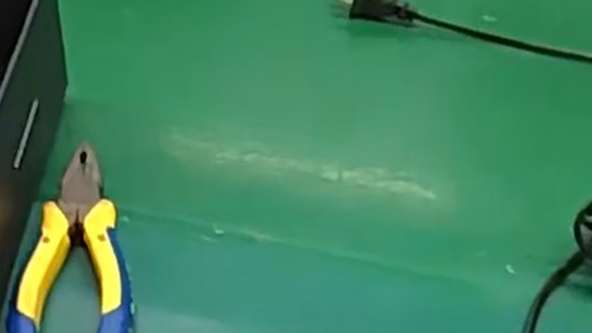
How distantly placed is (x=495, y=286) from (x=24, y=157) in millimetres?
237

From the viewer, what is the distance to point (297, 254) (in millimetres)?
474

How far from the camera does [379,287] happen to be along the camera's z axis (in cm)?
45.7

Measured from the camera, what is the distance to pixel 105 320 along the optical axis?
1.345 ft

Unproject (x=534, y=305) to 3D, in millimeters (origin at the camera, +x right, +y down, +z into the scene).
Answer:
(113, 66, 451)

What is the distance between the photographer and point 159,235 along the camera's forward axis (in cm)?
47.7

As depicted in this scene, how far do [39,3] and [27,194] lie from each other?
9.5 cm

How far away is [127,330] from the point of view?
41.2 cm

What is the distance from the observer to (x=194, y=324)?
43.3 centimetres

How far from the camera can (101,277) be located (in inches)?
16.82

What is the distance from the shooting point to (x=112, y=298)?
1.377ft

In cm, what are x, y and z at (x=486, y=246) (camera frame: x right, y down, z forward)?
(9.8, 4.2, 49.4)

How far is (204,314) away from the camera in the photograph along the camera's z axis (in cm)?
43.8

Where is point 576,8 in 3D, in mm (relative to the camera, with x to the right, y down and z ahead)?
(230, -129, 800)
